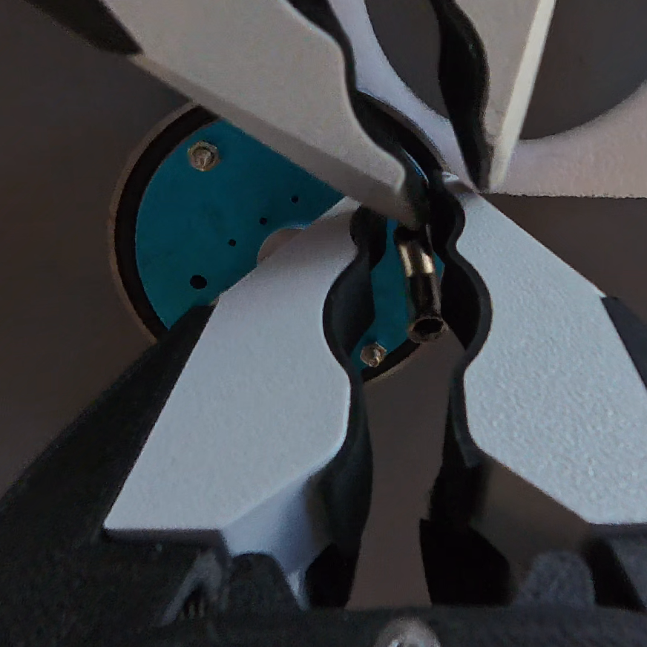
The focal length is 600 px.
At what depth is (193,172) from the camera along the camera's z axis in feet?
0.49

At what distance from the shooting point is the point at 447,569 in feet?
0.83

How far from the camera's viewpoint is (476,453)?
0.07m

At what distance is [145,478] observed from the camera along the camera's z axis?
7.6cm

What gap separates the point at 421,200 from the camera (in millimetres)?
108

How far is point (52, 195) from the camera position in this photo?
7.09 inches

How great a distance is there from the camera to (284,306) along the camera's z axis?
98mm
